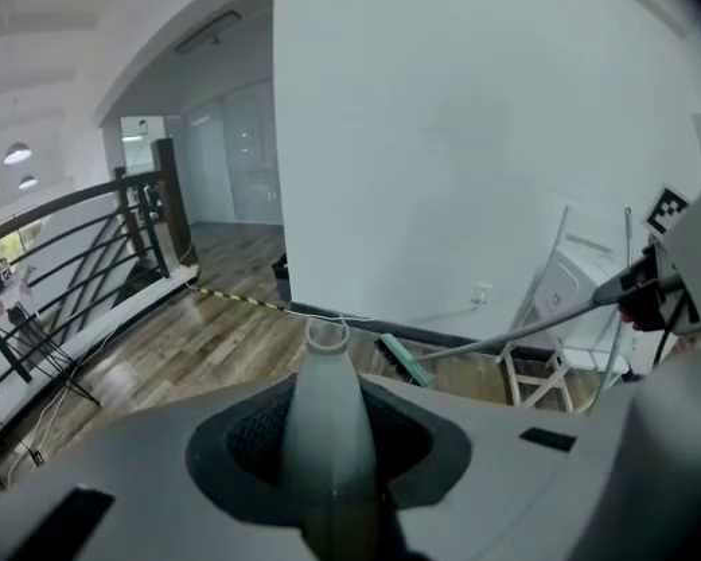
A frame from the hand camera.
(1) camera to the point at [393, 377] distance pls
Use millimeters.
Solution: The distance from the camera to the point at [393, 377] is 934 millimeters.
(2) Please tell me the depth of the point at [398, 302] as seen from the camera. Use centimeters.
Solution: From the lens, the point at [398, 302] is about 106 centimeters away.
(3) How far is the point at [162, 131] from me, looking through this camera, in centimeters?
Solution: The point at [162, 131] has a depth from the camera of 223 centimeters.
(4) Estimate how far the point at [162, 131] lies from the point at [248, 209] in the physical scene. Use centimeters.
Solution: The estimated distance from the point at [162, 131] to the point at [248, 209] is 238 centimeters.
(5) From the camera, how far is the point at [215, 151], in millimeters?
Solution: The point at [215, 151] sits 2728 millimeters from the camera.
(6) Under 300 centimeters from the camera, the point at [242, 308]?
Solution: yep
